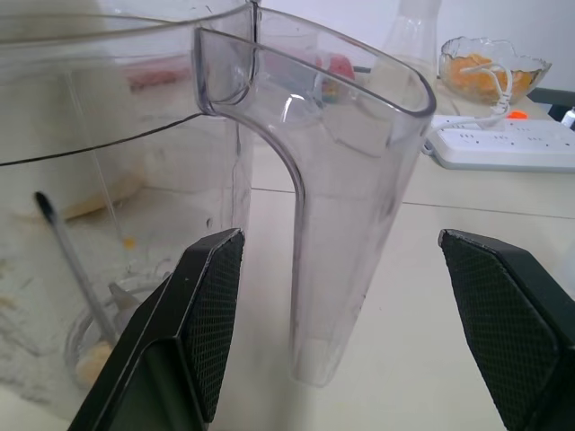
1. Hey, which is nearer the camera, the spot at pixel (443,86) or the spot at pixel (354,391)?
The spot at pixel (354,391).
2. If I drew a straight line from the spot at pixel (443,86) to the spot at pixel (165,288), how long would it be? Roughly is fine. Write numbers in words.
Twenty-four inches.
3. Estimate how far from the lens the spot at pixel (552,137) is. Roughly is fine. Write numbers in words.
Sixteen inches.
